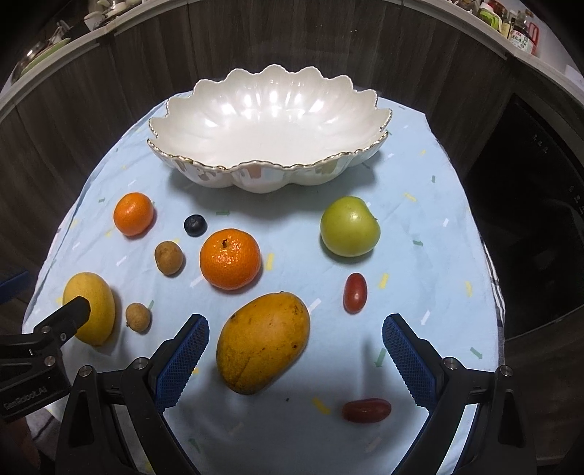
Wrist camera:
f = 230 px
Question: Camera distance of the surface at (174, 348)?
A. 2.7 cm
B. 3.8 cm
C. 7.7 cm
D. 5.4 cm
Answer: C.

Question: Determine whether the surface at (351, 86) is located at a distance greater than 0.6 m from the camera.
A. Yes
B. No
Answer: B.

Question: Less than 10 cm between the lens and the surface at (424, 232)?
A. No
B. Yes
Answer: A.

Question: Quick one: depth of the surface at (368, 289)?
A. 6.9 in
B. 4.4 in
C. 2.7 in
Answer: A.

